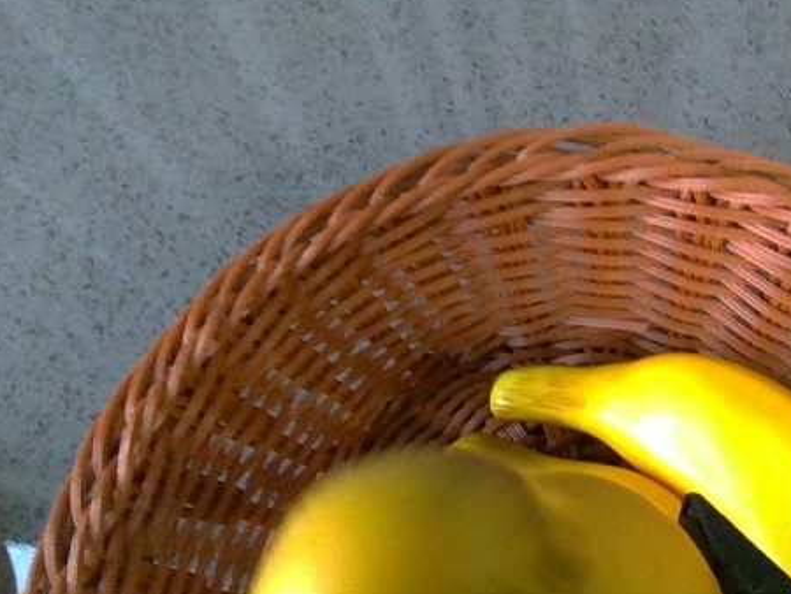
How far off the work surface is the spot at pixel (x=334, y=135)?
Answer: 0.000 m
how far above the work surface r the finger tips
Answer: 0.109 m
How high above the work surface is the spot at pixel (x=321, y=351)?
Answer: 0.042 m
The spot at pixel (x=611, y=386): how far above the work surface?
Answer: 0.043 m
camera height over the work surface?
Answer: 0.211 m
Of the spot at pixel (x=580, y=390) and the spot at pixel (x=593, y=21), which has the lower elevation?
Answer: the spot at pixel (x=593, y=21)
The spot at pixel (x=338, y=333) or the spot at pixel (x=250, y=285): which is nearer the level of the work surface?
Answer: the spot at pixel (x=338, y=333)
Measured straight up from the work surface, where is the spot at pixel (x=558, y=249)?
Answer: 0.046 m
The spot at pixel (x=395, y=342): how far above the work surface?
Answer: 0.031 m
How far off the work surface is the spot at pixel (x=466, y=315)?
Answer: 0.030 m
